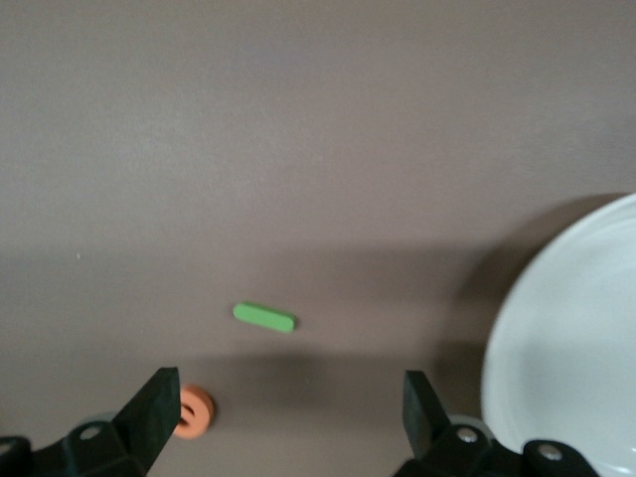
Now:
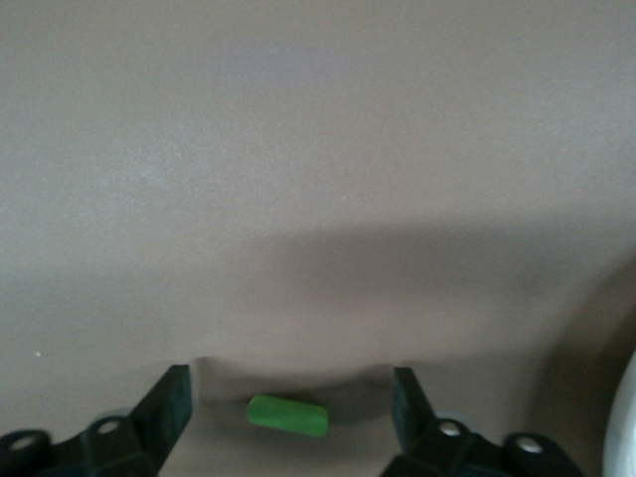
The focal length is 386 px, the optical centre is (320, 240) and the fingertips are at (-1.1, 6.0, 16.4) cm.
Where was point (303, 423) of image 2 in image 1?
[275, 321]
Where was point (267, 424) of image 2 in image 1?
[249, 320]
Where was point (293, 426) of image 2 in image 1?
[267, 323]
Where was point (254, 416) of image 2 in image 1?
[239, 314]
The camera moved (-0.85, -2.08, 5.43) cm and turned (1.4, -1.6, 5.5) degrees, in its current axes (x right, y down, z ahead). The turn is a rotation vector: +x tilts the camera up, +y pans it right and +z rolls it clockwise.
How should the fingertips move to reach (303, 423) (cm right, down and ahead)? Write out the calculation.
In image 1: (275, 321)
Lens distortion: small
Without the rotation = (275, 321) rotated by (-1.4, 1.6, -5.5) degrees = (294, 334)
Shift in y = 334 − 423 = -89 px
Pixels from centre = 334 − 240 = 94 px
Depth = (focal length × move down − pixels from centre × move ahead) / shift = (386 × (-2.08) − 94 × 5.43) / (-89) = (-802.88 − 510.42) / (-89) = -1313.3 / (-89) = 14.8 cm
Right of the camera = (x − centre x) × depth / focal length = (303 − 320) × 14.8 / 386 = -0.7 cm
Down from the camera = (y − centre y) × depth / focal length = (423 − 240) × 14.8 / 386 = 7.0 cm
Offset = (right, down, depth) − fingertips = (-0.7, 7.0, 14.8) − (-1.1, 6.0, 16.4) = (0.4, 1.0, -1.6) cm
Is that point where the fingertips would close? yes
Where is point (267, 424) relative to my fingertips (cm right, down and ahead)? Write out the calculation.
In image 1: (249, 320)
Lens distortion: small
Without the rotation = (249, 320) rotated by (-1.4, 1.6, -5.5) degrees = (268, 335)
Shift in y = 335 − 424 = -89 px
Pixels from centre = 335 − 240 = 95 px
Depth = (focal length × move down − pixels from centre × move ahead) / shift = (386 × (-2.08) − 95 × 5.43) / (-89) = (-802.88 − 515.85) / (-89) = -1318.73 / (-89) = 14.8 cm
Right of the camera = (x − centre x) × depth / focal length = (267 − 320) × 14.8 / 386 = -2.0 cm
Down from the camera = (y − centre y) × depth / focal length = (424 − 240) × 14.8 / 386 = 7.1 cm
Offset = (right, down, depth) − fingertips = (-2.0, 7.1, 14.8) − (-1.1, 6.0, 16.4) = (-0.9, 1.1, -1.6) cm
Is that point where the fingertips would close? yes
